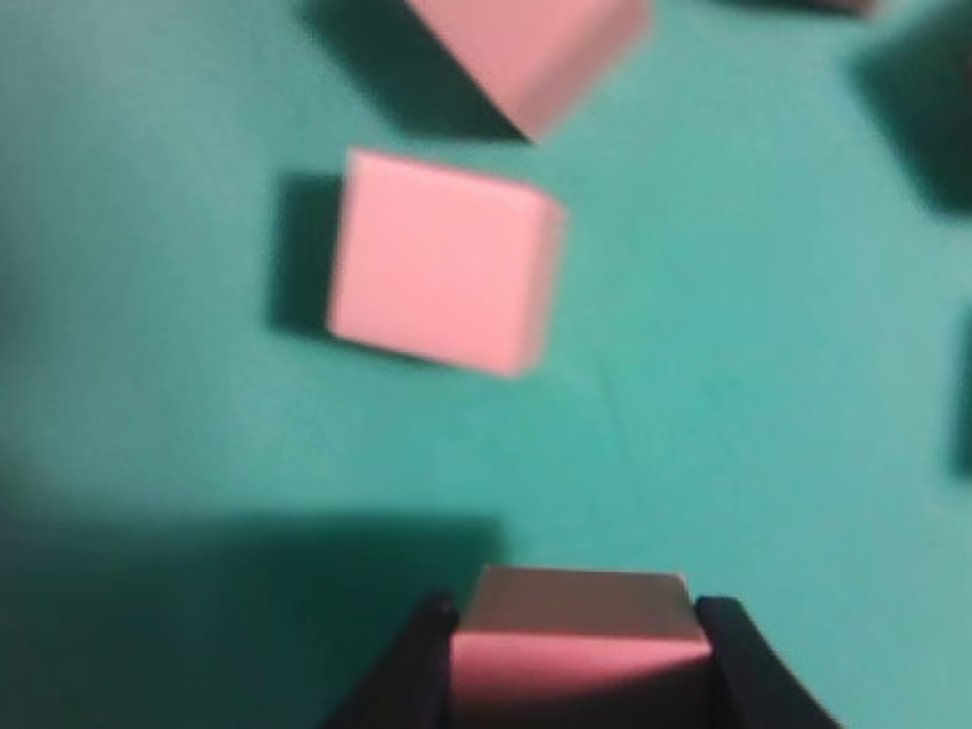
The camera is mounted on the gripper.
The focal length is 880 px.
Hey, how wide's the cube @ (446, 251)?
=> approx. 3.7 cm
How far from the camera would you say the cube @ (446, 251) is?
=> approx. 14.1 cm
